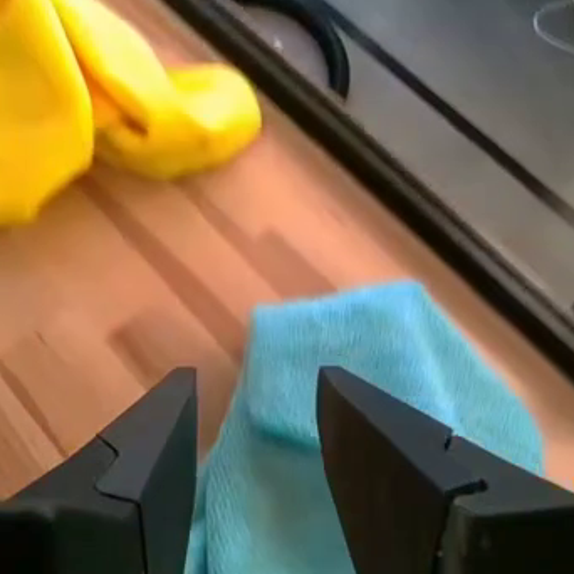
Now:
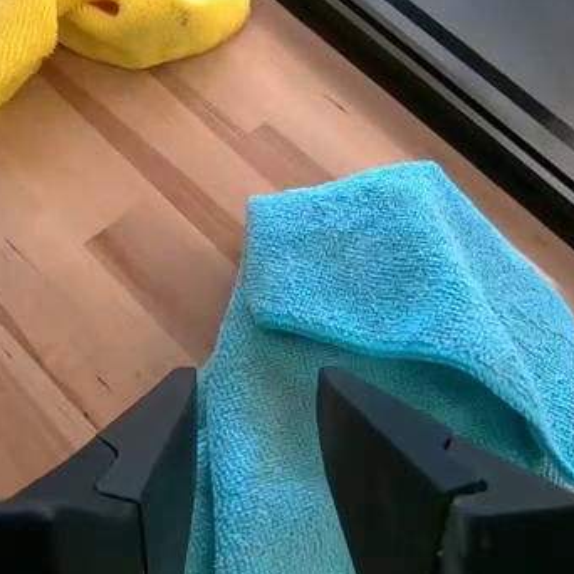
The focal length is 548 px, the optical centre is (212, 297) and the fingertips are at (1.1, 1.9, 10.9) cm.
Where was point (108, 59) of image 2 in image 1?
[134, 168]
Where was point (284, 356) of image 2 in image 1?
[277, 460]
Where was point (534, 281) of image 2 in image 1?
[503, 395]
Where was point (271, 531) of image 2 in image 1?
out of view
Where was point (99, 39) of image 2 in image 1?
[128, 153]
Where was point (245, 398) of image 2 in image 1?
[241, 495]
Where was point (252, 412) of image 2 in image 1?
[246, 508]
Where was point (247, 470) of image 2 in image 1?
[240, 564]
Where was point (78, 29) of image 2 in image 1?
[110, 145]
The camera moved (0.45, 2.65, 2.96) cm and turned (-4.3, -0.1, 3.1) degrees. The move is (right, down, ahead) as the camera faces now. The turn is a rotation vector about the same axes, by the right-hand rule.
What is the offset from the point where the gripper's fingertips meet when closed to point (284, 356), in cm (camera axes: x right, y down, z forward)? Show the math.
In image 1: (277, 460)
Lens distortion: small
Without the rotation = (277, 460) rotated by (4.3, 0.1, -3.1) degrees = (284, 413)
Shift in y = 413 - 356 = 57 px
Pixels from centre = 413 - 297 = 116 px
Depth = (focal length * move down - pixels from centre * move ahead) / shift = (548 * 2.65 - 116 * 2.96) / 57 = (1452.2 - 343.36) / 57 = 1108.84 / 57 = 19.5 cm
Right of the camera = (x - centre x) * depth / focal length = (284 - 212) * 19.5 / 548 = 2.6 cm
Down from the camera = (y - centre y) * depth / focal length = (356 - 297) * 19.5 / 548 = 2.1 cm
Offset = (right, down, depth) - fingertips = (2.6, 2.1, 19.5) - (1.1, 1.9, 10.9) = (1.5, 0.2, 8.6) cm
Between the fingers? no
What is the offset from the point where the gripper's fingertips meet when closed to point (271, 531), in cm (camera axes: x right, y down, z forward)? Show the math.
In image 1: out of view, so can't triangulate
Estimated depth ≈ 18.1 cm
Right of the camera = (x - centre x) * depth / focal length = (271 - 212) * 18.1 / 548 = 1.9 cm
Down from the camera = (y - centre y) * depth / focal length = (531 - 297) * 18.1 / 548 = 7.7 cm
Offset = (right, down, depth) - fingertips = (1.9, 7.7, 18.1) - (1.1, 1.9, 10.9) = (0.8, 5.8, 7.2) cm
Between the fingers? no
